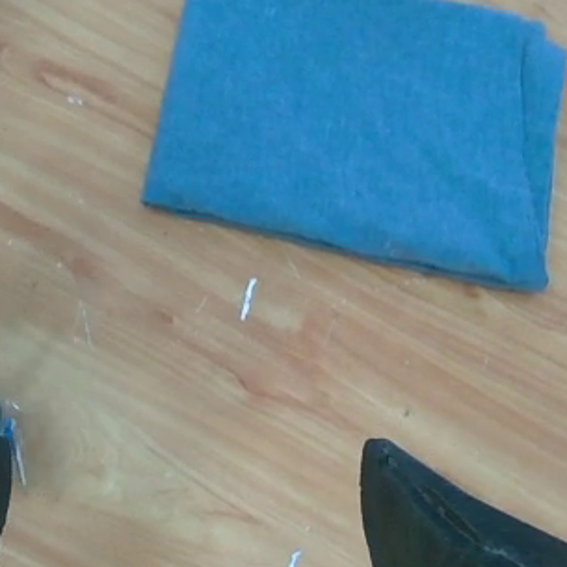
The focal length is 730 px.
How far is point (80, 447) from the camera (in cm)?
36.4
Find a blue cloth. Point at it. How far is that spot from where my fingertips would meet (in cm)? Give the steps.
Where the fingertips would meet: pixel (182, 456), depth: about 14.9 cm
Blue cloth: pixel (361, 116), depth: about 43.4 cm
Ahead = object depth - fingertip depth = 43.4 - 14.9 = 28.5 cm
Right of the fingertips: about 9.5 cm
Down from the fingertips: about -16.7 cm
Total distance = sqrt(ahead^2 + right^2 + down^2) = sqrt(28.5^2 + 9.5^2 + (-16.7)^2) = 34.4 cm
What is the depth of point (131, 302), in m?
0.391
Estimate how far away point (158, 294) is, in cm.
39.5
